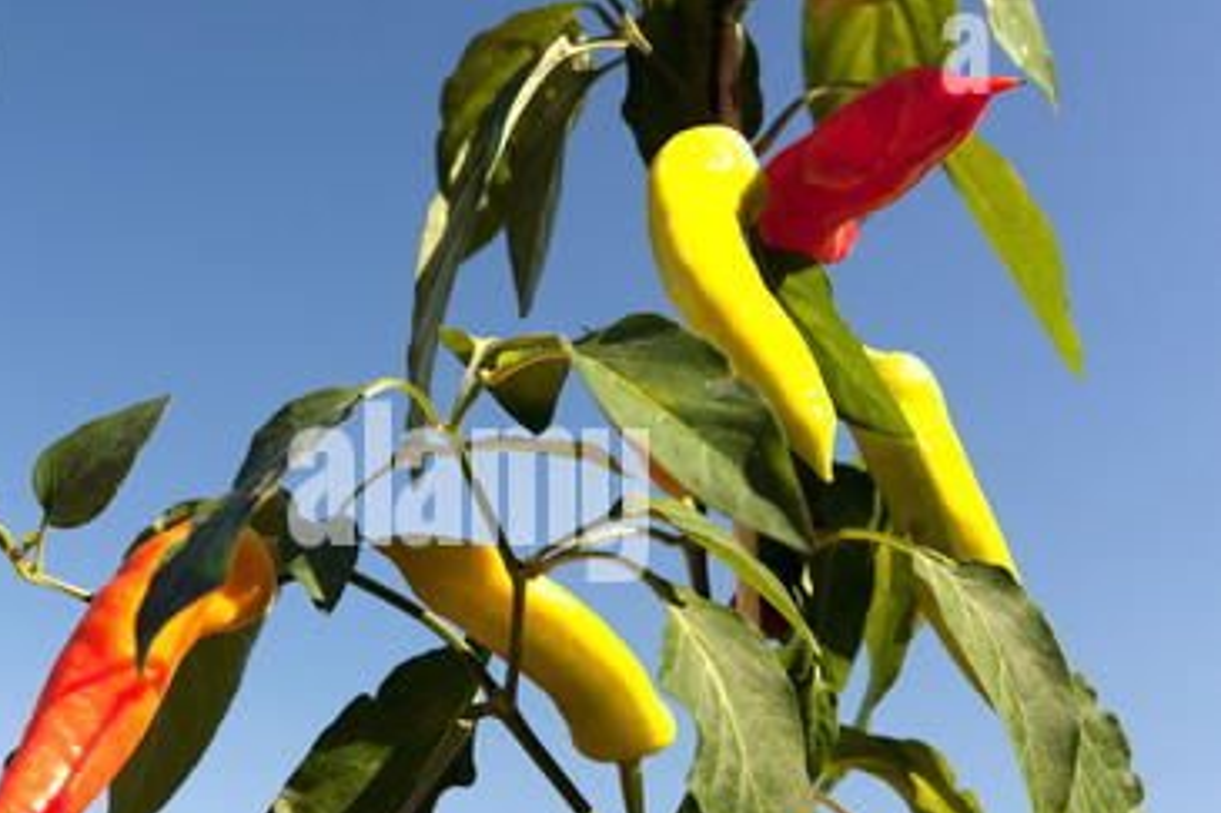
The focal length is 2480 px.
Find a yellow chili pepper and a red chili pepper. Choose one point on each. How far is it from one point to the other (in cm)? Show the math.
Yellow chili pepper: pixel (730, 279), depth ≈ 64.2 cm
Red chili pepper: pixel (108, 694), depth ≈ 59.6 cm
Difference across the image ≈ 18.7 cm
Depth difference = 64.2 - 59.6 = 4.6 cm
Distance = √(difference across the image² + depth difference²) = √(18.7² + 4.6²) = 19.3 cm
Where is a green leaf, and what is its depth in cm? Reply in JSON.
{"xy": [473, 165], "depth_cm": 77.2}
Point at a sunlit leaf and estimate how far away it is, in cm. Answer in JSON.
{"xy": [750, 781], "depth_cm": 59.9}
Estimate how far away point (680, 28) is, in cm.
75.1
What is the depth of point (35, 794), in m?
0.582
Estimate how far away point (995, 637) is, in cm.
65.5
